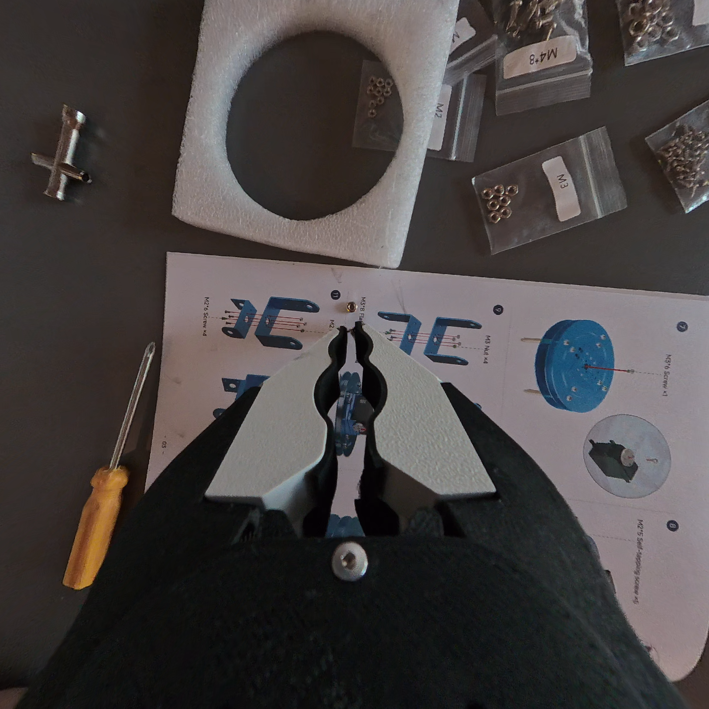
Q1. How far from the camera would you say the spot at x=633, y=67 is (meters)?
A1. 0.141

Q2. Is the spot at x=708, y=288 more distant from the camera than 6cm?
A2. Yes.

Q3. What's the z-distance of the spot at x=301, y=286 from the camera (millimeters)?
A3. 160

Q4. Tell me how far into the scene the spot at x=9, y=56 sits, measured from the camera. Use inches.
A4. 6.3

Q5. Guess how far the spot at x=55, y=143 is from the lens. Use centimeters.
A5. 16.1

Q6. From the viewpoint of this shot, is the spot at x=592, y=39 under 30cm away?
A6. Yes.

